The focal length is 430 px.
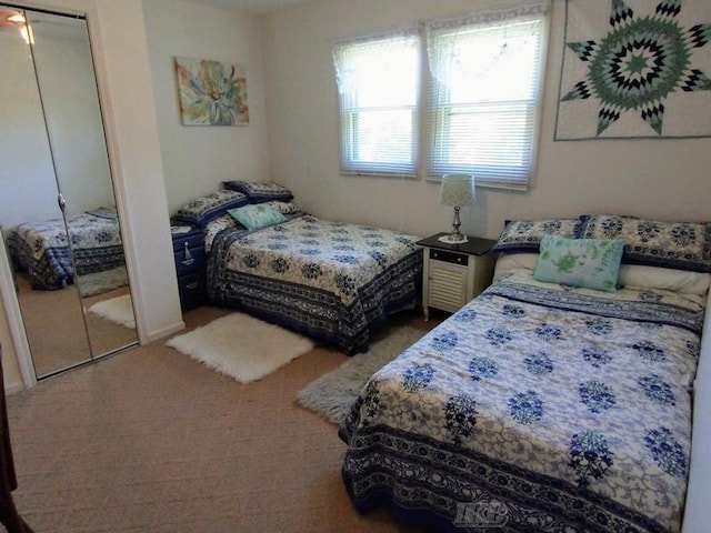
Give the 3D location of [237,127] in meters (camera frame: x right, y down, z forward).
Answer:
(-1.17, -1.38, 4.26)

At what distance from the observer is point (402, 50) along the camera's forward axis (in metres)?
3.46

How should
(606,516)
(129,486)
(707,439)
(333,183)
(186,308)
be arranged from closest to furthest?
1. (707,439)
2. (606,516)
3. (129,486)
4. (186,308)
5. (333,183)

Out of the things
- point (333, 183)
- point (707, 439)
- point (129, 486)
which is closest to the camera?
point (707, 439)

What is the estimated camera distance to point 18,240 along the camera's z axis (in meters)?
2.45

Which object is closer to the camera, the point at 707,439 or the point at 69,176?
the point at 707,439

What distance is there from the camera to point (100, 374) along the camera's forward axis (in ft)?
8.94

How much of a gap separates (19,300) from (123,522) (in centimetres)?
153

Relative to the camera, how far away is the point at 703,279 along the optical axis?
2320mm

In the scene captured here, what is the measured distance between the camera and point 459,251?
3.05 meters

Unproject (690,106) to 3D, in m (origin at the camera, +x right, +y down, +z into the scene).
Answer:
(1.92, -0.92, 2.47)

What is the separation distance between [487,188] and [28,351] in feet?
10.6

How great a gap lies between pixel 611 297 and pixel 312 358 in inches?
71.4

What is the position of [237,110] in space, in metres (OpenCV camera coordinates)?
(-1.15, -1.52, 4.20)

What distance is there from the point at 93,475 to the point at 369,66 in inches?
134

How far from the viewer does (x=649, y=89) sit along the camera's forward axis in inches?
101

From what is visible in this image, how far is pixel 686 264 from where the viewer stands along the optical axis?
2.38m

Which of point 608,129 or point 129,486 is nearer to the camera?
point 129,486

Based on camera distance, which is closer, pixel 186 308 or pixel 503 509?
pixel 503 509

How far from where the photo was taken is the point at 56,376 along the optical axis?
2.69 meters

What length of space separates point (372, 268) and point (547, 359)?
147 cm

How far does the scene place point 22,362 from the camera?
8.30ft

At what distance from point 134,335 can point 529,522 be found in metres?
2.74
